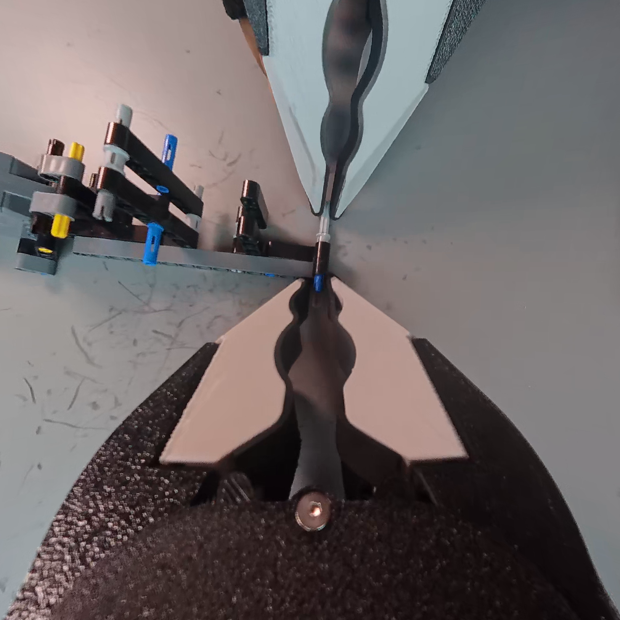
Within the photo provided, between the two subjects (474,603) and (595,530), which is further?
(595,530)

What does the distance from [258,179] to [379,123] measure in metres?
0.07

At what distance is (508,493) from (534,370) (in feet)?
0.34

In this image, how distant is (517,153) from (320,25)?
0.11 m

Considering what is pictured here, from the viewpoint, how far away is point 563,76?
15.5 centimetres

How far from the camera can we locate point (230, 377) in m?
0.08

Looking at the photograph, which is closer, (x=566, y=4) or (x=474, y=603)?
(x=474, y=603)

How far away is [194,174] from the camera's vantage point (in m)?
0.17

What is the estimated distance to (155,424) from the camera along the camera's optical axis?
0.07 meters

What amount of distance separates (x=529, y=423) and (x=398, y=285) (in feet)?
0.28

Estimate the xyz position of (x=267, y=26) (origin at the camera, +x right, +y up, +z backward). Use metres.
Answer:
(-0.014, 0.094, -0.104)

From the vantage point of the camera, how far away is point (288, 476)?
0.14 m

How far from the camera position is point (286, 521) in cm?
5.0

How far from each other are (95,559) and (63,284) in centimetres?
16.3

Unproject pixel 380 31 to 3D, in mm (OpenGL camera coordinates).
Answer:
(25, 97, -107)

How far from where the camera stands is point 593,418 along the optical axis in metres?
0.13

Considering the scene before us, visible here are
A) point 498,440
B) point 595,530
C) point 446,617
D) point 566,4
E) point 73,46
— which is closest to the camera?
point 446,617

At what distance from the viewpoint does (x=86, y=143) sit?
0.599 feet

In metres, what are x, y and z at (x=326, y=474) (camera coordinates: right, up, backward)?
(0.008, -0.076, -0.140)

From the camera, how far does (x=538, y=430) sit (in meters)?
0.13

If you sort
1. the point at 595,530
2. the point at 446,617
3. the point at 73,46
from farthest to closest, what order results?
the point at 73,46
the point at 595,530
the point at 446,617

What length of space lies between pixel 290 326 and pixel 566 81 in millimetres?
194
